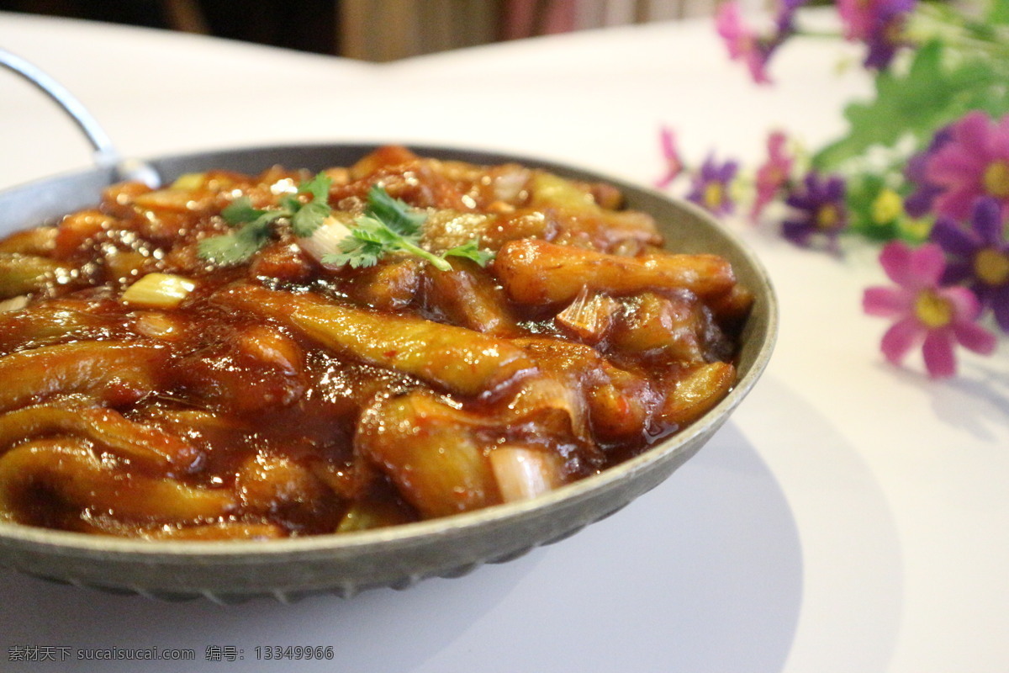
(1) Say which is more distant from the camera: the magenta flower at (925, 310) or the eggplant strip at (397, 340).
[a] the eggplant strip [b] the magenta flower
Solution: [b]
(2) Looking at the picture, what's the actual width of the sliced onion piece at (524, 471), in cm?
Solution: 1.5 centimetres
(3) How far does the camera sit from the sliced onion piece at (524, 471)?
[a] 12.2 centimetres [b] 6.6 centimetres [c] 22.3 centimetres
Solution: [c]
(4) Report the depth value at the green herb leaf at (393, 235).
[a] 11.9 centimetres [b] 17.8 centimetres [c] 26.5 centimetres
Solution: [c]
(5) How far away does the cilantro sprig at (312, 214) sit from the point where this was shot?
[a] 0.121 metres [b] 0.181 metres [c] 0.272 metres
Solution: [c]
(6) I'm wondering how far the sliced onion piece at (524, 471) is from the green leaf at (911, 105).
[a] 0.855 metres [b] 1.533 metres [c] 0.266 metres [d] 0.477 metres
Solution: [c]
